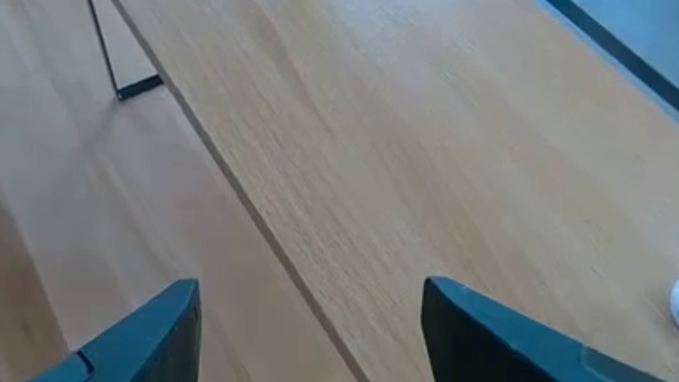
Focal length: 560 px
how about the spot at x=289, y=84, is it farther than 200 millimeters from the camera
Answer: yes
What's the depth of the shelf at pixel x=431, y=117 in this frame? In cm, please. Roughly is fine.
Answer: 27
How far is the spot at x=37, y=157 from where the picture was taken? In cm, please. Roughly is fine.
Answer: 39
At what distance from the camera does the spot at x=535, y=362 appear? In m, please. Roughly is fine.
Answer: 0.07
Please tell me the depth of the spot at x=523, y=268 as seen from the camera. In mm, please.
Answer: 232
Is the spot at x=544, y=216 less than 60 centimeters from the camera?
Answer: yes
